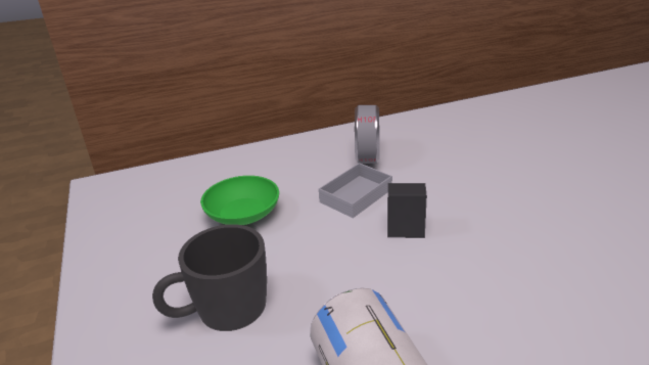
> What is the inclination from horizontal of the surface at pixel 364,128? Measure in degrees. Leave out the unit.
51
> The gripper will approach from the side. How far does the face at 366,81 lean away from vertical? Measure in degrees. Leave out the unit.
0
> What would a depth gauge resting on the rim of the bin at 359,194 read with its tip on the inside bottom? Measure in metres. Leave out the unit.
0.020
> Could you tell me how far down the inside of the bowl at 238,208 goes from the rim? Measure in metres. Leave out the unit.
0.023
